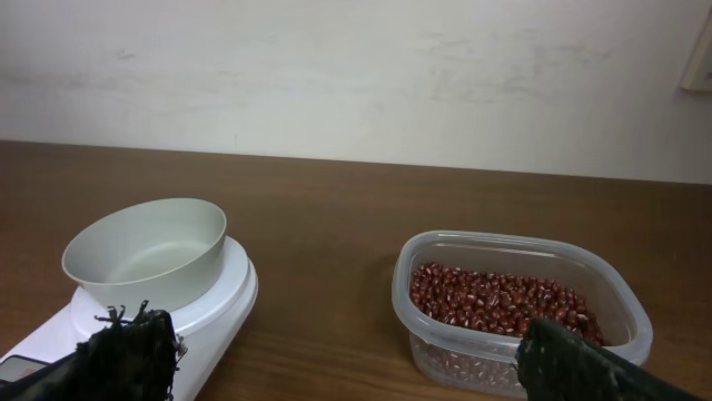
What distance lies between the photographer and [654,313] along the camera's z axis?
32.5 centimetres

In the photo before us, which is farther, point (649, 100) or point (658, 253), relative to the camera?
point (649, 100)

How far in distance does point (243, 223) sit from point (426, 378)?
0.973ft

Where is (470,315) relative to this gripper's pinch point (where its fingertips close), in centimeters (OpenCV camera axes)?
(8.4, 4.8, 16.3)

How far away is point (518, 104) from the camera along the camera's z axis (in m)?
0.544

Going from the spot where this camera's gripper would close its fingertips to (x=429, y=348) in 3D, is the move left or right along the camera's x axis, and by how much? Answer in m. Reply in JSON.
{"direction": "right", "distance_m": 0.053}

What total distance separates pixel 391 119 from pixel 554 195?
271 millimetres

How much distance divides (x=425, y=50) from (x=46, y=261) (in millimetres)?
553

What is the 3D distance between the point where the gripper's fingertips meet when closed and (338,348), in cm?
22.1

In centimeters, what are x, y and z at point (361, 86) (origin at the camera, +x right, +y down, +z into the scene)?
(1.3, -18.1, 57.5)

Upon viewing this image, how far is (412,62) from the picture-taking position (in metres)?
0.544

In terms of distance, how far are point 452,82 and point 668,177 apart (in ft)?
1.202

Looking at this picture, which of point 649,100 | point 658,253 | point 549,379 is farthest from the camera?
point 649,100

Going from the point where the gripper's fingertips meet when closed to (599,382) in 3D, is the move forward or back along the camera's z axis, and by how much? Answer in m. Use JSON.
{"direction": "back", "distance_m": 0.026}

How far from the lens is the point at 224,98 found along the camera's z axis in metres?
0.627

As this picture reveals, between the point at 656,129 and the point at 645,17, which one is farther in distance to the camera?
the point at 656,129

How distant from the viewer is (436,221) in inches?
18.29

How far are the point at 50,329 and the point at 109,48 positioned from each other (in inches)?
20.77

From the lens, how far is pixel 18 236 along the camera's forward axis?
44.5cm

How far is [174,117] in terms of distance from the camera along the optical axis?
0.663 meters

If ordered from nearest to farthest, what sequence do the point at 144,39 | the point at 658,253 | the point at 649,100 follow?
the point at 658,253 → the point at 649,100 → the point at 144,39

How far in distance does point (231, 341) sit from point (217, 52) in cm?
47.7

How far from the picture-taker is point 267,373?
27.7 centimetres

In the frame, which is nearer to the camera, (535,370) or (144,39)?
(535,370)

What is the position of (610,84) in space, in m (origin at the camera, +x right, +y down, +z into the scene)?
(0.365, -0.164, 0.508)

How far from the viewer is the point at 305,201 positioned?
51.6 centimetres

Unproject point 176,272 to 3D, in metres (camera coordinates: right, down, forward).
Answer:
(-0.125, 0.051, 0.254)
